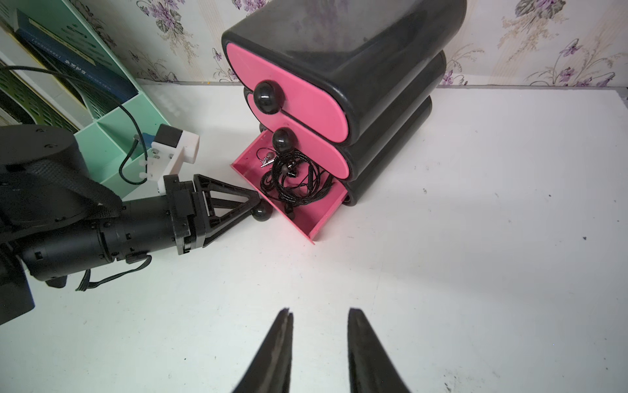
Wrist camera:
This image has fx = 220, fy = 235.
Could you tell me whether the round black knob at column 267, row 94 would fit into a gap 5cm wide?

Yes.

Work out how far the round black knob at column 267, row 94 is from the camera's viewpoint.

~0.21m.

